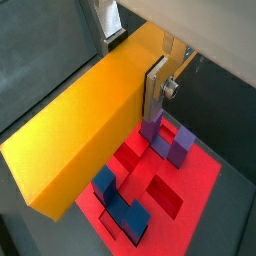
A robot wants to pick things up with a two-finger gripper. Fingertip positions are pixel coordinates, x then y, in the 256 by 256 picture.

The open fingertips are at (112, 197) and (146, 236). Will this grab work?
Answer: No

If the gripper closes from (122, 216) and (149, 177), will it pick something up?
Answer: No

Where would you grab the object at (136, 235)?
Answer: [[122, 208], [148, 239]]

